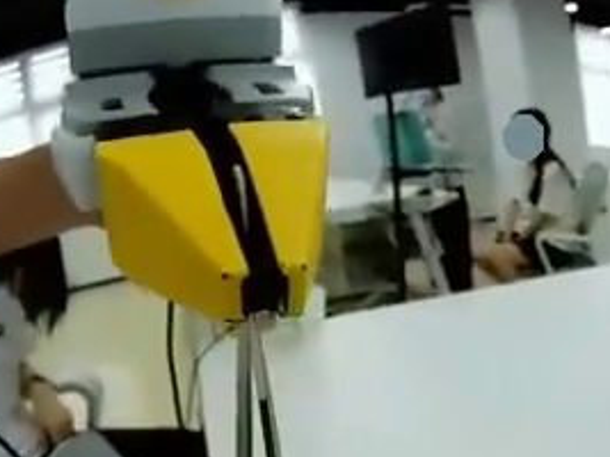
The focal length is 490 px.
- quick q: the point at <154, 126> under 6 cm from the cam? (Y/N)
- N
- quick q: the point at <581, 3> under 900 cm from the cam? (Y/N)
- Y
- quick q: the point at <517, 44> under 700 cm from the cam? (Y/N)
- Y
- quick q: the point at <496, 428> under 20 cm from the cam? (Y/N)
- N
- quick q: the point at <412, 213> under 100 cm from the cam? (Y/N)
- N
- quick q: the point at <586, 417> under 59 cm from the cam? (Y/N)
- Y
